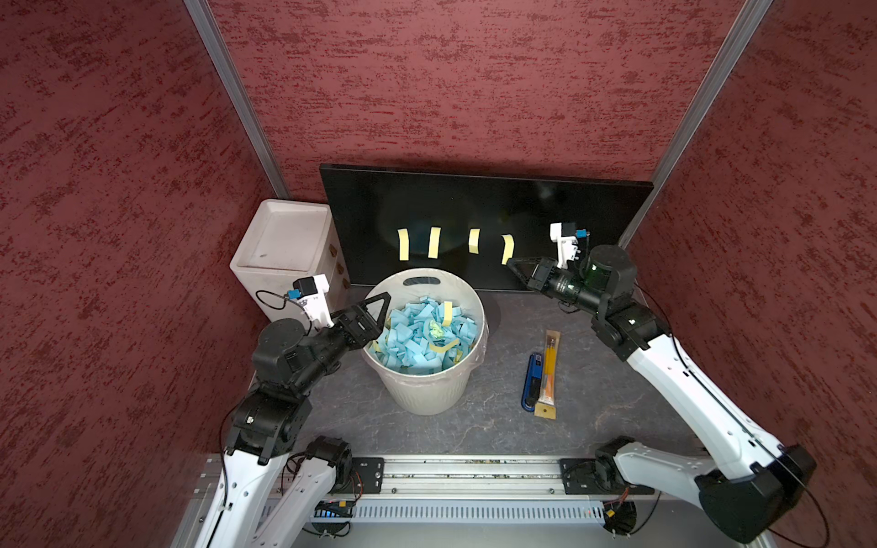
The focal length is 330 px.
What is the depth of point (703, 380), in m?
0.45
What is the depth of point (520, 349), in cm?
96.2
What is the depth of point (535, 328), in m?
1.01
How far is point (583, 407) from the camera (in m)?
0.86
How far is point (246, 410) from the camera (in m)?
0.44
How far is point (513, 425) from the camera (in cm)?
83.1
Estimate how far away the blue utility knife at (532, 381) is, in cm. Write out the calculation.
Real size: about 15.0 cm
Opposite edges: (528, 410), (537, 352)
Apparent size = sqrt((537 - 528)^2 + (410 - 352)^2) = 59 px
Depth = focal length * real size / apparent size = 330 * 15.0 / 59 = 83.9 cm
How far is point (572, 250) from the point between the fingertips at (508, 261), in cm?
12.5
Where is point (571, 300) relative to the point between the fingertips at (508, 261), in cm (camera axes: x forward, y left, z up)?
-9.2, -9.4, -7.0
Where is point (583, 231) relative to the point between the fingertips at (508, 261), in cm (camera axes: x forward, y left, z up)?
-6.3, -12.8, 5.4
